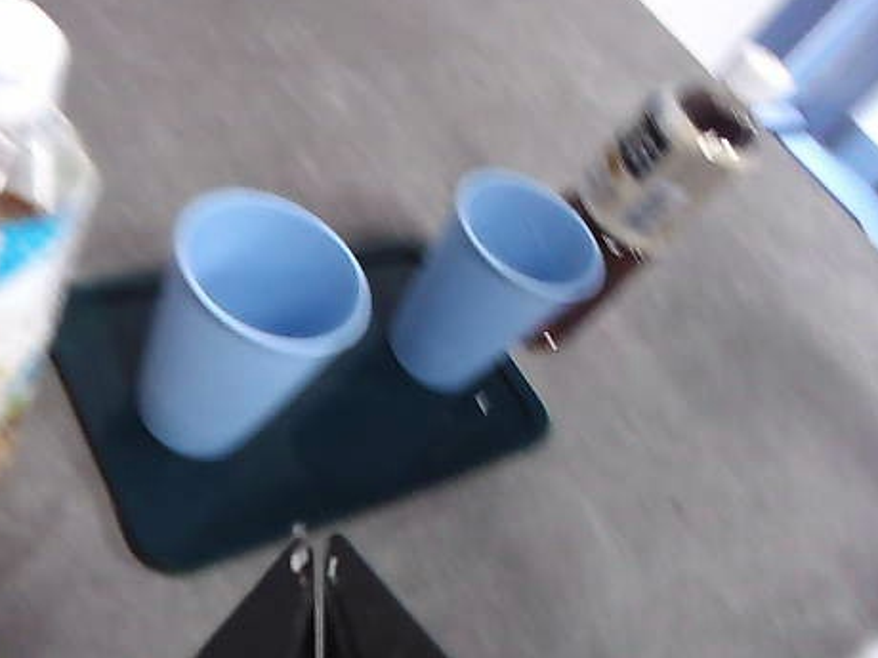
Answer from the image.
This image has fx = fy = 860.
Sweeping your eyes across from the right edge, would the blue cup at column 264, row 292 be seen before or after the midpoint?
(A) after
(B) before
A

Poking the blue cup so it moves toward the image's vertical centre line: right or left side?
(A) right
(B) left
B

